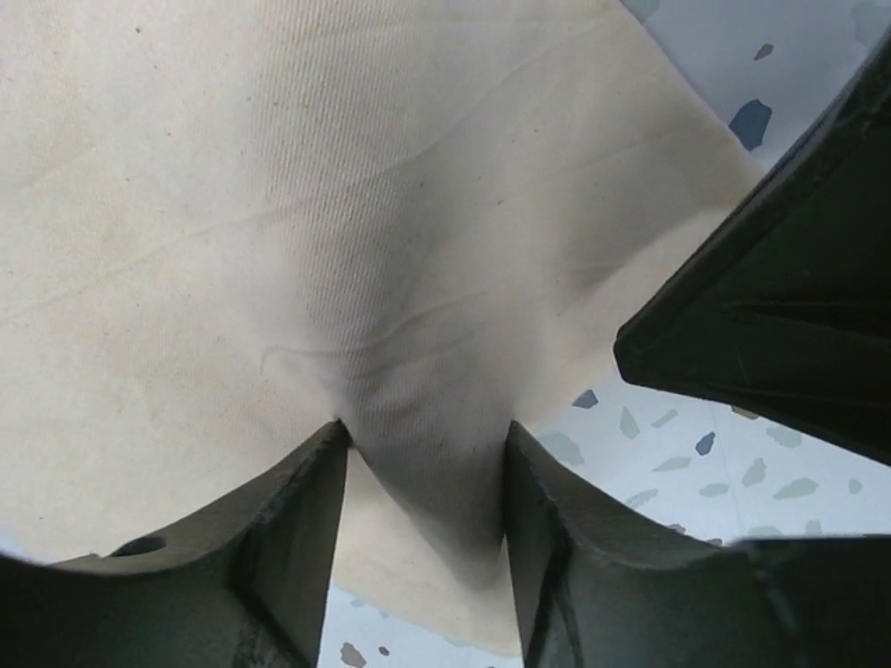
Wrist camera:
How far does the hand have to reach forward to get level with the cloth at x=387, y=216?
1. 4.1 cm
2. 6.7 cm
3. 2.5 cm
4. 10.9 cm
1
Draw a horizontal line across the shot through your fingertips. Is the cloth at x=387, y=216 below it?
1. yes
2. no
2
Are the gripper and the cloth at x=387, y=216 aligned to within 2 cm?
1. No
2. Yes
1
